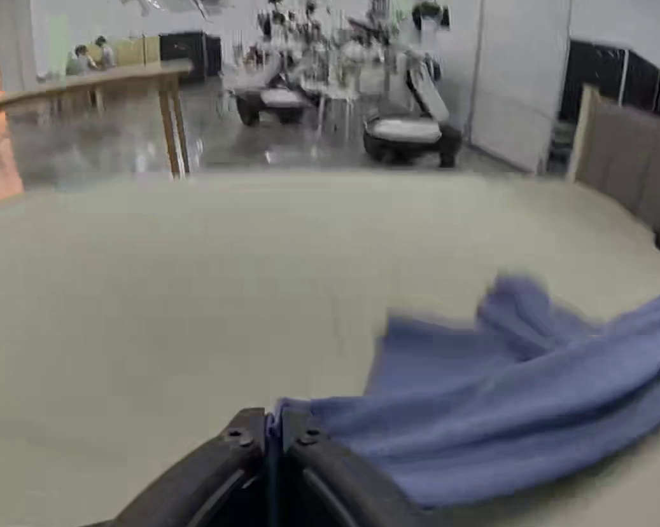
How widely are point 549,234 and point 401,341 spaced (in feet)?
1.899

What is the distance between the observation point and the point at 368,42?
7.612 feet

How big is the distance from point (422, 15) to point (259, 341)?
2.392 metres

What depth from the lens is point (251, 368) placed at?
0.388m

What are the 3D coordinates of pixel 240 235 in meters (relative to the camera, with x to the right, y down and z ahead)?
(-0.165, -0.052, 0.653)

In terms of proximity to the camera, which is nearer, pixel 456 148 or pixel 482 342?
pixel 482 342

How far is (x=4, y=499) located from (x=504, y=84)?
3.563 metres

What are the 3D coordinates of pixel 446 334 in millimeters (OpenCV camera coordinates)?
(152, 90, 452)

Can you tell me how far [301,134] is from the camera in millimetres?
3348

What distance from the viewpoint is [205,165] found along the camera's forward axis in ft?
8.088

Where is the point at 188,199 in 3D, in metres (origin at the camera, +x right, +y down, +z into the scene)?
(-0.326, -0.149, 0.784)

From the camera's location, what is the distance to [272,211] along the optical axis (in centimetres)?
75.7

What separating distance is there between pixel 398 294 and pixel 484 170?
2553 millimetres

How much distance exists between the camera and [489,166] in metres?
2.829

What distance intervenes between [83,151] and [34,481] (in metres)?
3.791

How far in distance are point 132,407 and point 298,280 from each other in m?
0.303

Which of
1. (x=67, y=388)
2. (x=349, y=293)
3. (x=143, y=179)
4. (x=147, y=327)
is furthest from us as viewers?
(x=143, y=179)

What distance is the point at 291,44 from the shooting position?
10.331 feet

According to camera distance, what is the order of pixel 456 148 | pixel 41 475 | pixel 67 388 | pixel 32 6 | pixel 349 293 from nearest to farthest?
pixel 41 475 → pixel 67 388 → pixel 349 293 → pixel 456 148 → pixel 32 6

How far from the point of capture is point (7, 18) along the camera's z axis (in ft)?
11.201

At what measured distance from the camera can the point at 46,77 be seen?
14.424 feet

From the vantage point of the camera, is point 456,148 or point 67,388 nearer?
point 67,388

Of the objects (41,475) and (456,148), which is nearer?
(41,475)
